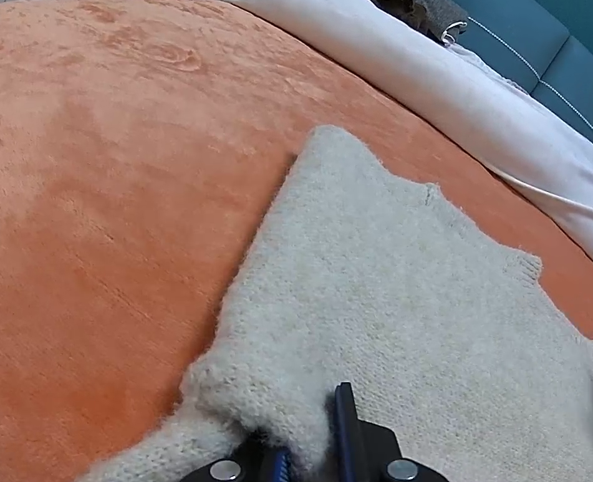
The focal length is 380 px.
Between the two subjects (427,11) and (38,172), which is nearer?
(38,172)

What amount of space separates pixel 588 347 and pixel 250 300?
28.9cm

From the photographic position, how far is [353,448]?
0.081 meters

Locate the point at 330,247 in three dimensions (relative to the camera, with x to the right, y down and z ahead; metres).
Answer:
(0.015, 0.003, 0.170)

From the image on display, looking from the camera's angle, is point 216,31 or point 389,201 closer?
point 389,201

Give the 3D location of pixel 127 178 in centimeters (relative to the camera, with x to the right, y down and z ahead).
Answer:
(-7.0, -2.8, 14.7)

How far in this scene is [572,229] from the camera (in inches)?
26.84

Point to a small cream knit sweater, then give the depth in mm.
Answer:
[414,298], 175 mm

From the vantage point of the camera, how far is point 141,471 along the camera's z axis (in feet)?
0.234

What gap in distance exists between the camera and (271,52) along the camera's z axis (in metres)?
0.433

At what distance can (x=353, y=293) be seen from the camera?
157mm

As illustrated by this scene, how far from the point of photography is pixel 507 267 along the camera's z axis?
0.827ft

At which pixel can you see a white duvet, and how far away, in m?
[439,60], 0.597 m

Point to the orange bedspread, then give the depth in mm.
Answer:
[2,192], 109 mm

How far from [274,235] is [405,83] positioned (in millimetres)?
558

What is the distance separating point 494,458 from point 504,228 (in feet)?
1.071

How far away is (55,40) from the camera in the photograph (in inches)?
8.51

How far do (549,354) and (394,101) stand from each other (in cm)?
50.6

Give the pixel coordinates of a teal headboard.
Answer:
(565, 7)

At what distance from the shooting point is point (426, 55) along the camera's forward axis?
59.5 centimetres

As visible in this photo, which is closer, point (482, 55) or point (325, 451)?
point (325, 451)
